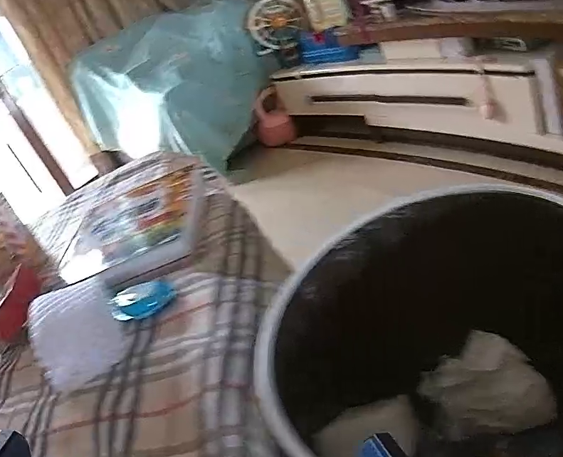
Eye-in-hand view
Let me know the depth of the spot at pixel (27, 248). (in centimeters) It's 50 centimeters away.
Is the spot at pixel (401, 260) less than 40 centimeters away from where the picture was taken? yes
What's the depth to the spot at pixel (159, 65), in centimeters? 188 centimeters, roughly.
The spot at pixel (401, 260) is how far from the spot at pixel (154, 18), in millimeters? Looks like 2451 millimeters.
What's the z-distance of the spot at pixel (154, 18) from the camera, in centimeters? 225 centimeters.
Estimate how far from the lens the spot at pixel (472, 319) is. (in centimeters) Maybe 27 centimeters.
